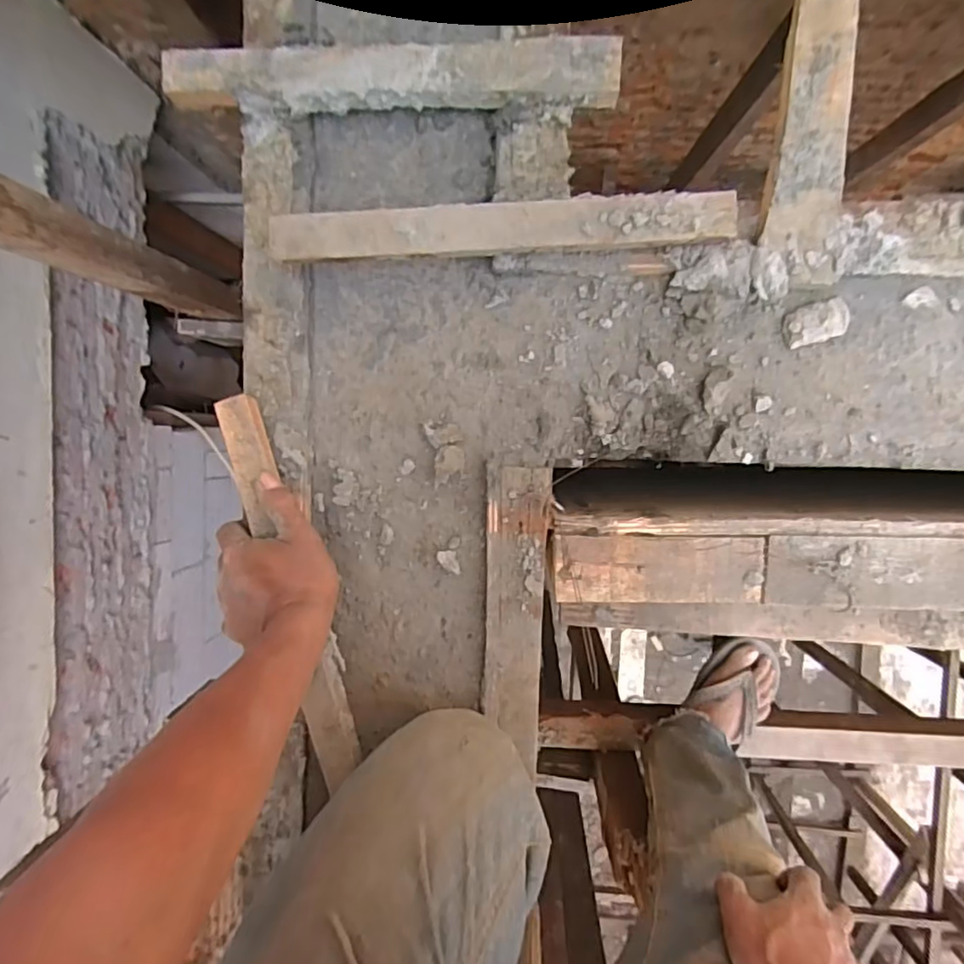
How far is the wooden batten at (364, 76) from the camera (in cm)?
45.4
